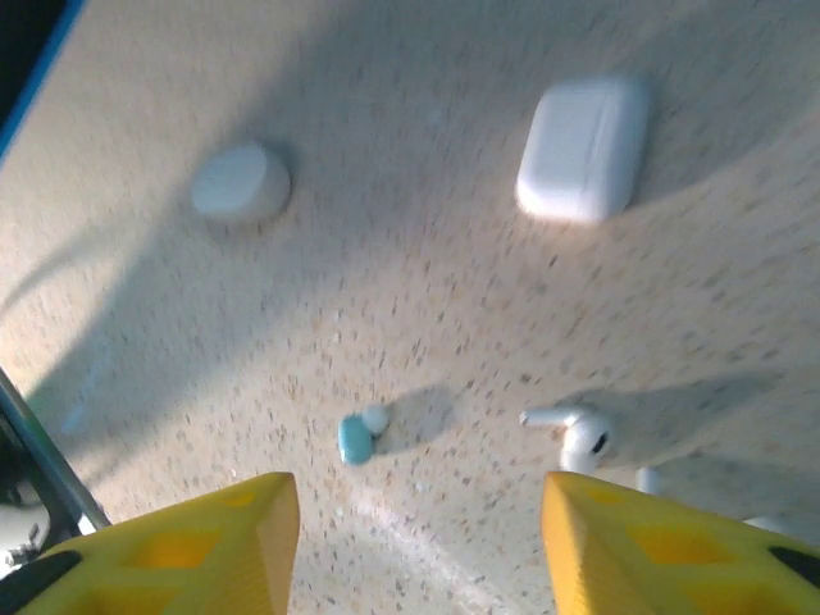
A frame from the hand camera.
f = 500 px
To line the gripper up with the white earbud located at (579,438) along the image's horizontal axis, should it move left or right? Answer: Right.
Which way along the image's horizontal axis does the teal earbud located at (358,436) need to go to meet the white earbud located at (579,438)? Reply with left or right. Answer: Right.
